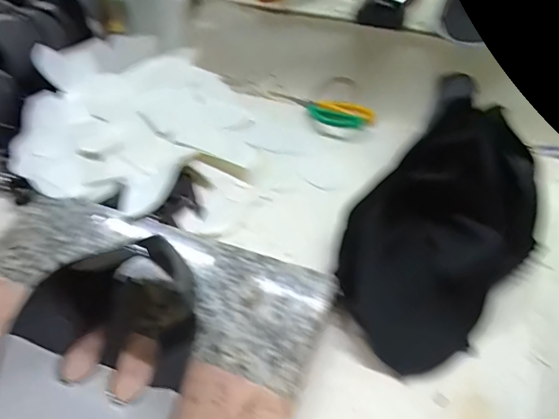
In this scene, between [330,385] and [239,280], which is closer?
[330,385]

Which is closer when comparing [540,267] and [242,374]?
[242,374]

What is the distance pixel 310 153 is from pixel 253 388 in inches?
14.77

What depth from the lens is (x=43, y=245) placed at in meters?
0.468

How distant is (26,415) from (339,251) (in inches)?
12.60

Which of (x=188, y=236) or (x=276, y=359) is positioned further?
(x=188, y=236)

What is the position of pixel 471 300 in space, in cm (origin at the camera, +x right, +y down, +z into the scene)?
(19.2, 9.0, 42.3)

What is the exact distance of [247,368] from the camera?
369mm

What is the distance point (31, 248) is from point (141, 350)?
0.187 metres

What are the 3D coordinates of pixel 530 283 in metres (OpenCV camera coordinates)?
(0.259, 0.076, 0.436)

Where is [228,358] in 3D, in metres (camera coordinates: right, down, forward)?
(-0.045, 0.132, 0.375)

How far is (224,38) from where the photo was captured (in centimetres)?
73.7

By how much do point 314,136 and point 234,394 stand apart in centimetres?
40.0

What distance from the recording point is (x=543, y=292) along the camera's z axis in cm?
43.1

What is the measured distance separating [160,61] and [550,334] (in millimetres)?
637

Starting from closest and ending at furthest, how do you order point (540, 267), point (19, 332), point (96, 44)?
point (19, 332)
point (540, 267)
point (96, 44)

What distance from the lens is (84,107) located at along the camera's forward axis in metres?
0.659

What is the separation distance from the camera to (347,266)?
17.28 inches

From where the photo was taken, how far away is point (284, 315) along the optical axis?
1.332 feet

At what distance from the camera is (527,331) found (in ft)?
1.324

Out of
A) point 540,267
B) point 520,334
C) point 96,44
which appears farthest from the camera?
point 96,44

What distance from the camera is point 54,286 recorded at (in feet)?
1.275

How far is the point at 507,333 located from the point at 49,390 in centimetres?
41.5
